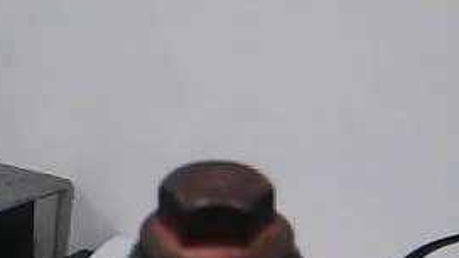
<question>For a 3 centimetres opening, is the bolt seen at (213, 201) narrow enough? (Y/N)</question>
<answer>Y.</answer>
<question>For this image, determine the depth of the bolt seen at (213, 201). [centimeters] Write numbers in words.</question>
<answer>Eleven centimetres.</answer>
